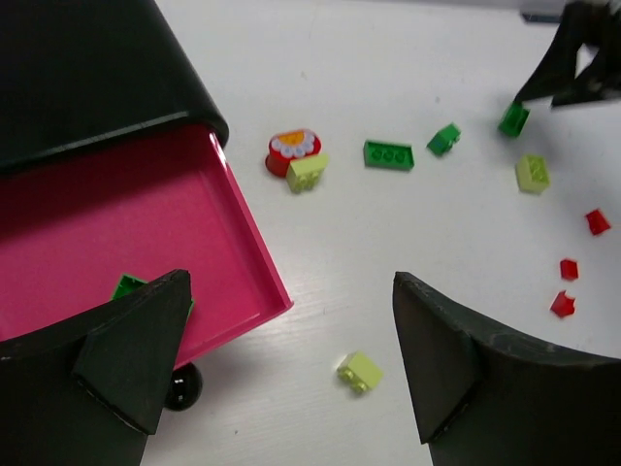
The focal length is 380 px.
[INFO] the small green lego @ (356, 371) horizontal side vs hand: Right
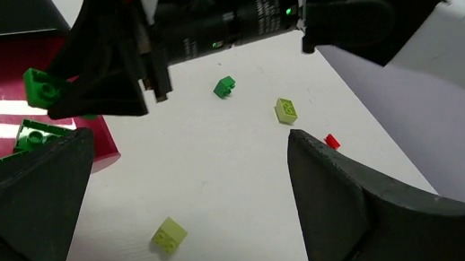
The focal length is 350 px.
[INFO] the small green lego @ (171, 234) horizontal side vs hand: Left
